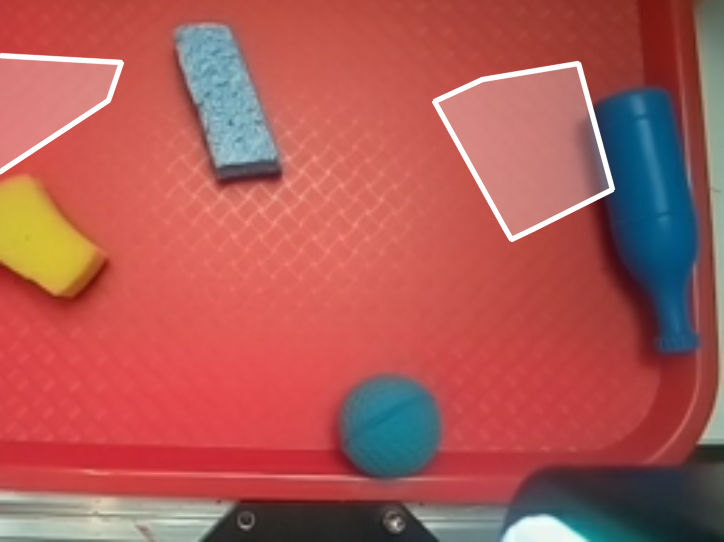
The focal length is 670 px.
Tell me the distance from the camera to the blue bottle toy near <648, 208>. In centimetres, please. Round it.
29 cm
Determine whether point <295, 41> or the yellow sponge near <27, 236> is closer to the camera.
The yellow sponge near <27, 236>
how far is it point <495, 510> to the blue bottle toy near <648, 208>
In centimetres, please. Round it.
14 cm
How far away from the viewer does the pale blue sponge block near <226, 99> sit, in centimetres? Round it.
28 cm
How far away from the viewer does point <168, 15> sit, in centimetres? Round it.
29 cm
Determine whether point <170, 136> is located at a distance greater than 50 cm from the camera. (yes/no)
No
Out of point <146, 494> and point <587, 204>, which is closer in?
Point <146, 494>
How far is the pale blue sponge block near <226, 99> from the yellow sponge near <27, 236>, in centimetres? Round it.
10 cm
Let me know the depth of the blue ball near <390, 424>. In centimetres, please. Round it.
25 cm
